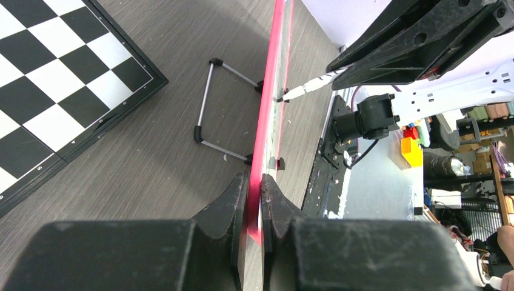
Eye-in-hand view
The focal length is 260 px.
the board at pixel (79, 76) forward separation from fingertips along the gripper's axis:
0.161m
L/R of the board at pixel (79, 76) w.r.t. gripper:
left
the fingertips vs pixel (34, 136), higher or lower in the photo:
lower
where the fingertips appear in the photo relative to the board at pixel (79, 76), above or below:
below
